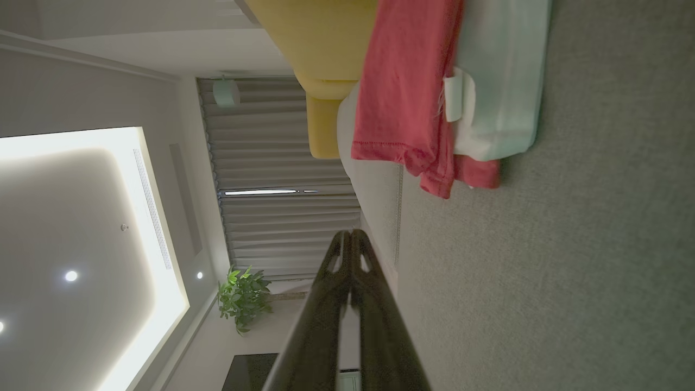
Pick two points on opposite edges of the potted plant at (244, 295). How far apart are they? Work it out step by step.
Real span ≈ 75.0 cm
Opposite edges: (220, 316), (263, 279)
Apparent span = √((263 − 220)² + (316 − 279)²) = 57 px
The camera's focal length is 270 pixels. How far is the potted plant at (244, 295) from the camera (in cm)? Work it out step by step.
Distance = focal length × real span ÷ apparent span = 270 × 75.0 ÷ 57 = 355.3 cm
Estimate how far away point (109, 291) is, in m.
2.345
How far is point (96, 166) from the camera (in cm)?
223.8
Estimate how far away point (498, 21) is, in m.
0.134
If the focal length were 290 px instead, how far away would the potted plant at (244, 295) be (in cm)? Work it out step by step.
Distance = focal length × real span ÷ apparent span = 290 × 75.0 ÷ 57 = 381.6 cm
